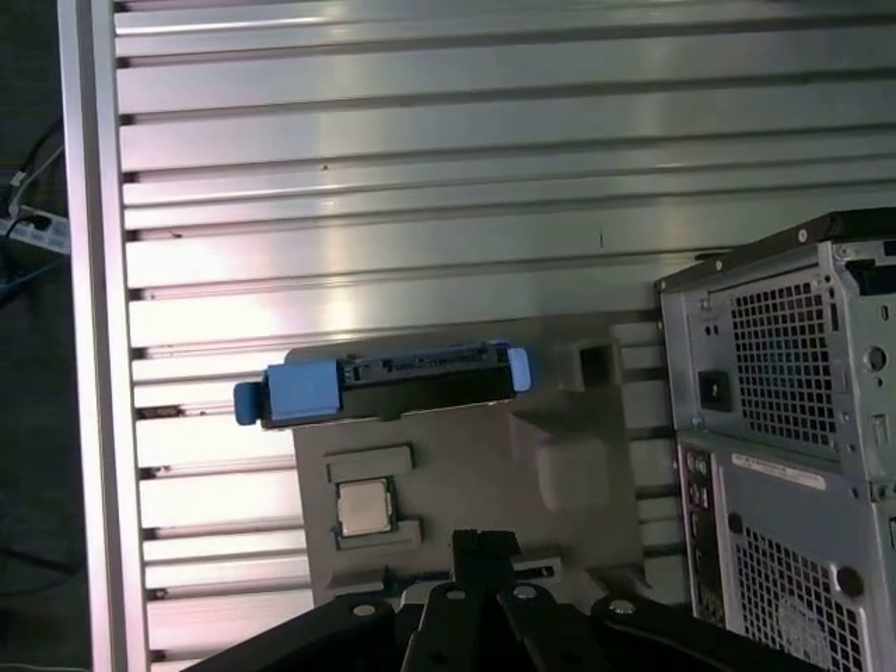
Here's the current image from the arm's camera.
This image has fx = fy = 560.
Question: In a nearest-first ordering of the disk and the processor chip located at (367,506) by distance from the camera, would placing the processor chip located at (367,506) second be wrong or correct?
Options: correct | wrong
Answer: correct

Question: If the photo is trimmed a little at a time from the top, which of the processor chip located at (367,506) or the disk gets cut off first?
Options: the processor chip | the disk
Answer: the disk

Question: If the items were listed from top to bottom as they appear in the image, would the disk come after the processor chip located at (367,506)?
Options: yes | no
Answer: no

